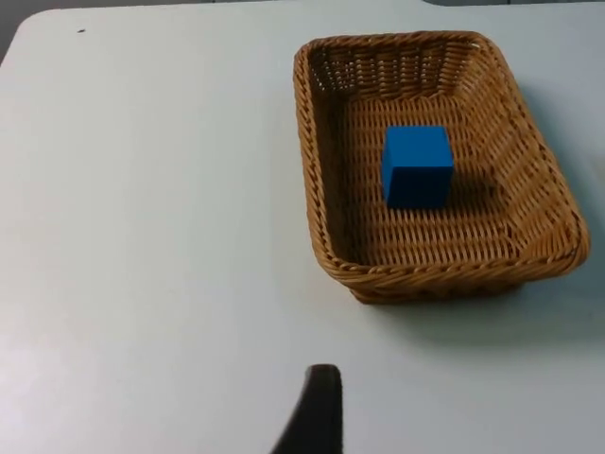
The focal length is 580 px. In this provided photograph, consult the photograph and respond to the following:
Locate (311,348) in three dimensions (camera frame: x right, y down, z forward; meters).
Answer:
(0.004, 0.084, 0.439)

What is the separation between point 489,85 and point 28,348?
1.507ft

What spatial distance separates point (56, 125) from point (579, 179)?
0.518 metres

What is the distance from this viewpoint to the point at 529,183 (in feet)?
1.554

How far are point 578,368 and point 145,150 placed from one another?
0.429 m

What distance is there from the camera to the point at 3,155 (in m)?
0.577

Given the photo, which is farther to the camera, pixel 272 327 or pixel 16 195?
pixel 16 195

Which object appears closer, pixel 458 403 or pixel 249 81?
pixel 458 403

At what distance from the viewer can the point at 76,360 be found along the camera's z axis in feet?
1.431

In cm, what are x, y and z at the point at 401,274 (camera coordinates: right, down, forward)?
(6.5, 2.5, 39.7)

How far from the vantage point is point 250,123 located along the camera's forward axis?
0.602 metres

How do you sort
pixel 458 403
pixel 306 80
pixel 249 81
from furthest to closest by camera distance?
pixel 249 81, pixel 306 80, pixel 458 403

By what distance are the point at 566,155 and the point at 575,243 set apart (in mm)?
188

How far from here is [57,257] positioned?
497mm

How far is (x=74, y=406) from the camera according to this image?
415 millimetres

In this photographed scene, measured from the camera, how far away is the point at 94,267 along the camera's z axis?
490 mm

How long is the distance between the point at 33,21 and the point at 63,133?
232mm

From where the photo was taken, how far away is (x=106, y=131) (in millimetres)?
597

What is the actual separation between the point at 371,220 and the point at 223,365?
176 millimetres

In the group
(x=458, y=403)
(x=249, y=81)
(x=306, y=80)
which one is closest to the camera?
(x=458, y=403)

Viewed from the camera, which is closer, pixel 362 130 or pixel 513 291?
pixel 513 291

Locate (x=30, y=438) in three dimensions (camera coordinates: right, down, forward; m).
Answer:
(-0.188, 0.138, 0.401)

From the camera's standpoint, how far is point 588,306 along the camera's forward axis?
1.502ft
